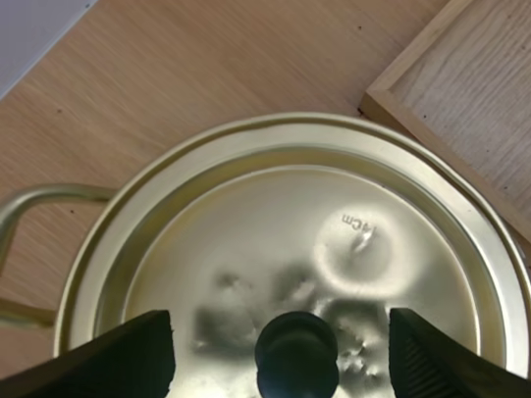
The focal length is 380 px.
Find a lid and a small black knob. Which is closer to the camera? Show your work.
Lid: pixel (321, 215), depth ≈ 14.1 cm
Small black knob: pixel (295, 347), depth ≈ 10.8 cm
Comparison: 10.8 < 14.1
Closer to the camera: small black knob
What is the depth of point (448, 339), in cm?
8.8
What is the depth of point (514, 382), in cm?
6.6
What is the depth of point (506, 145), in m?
0.206
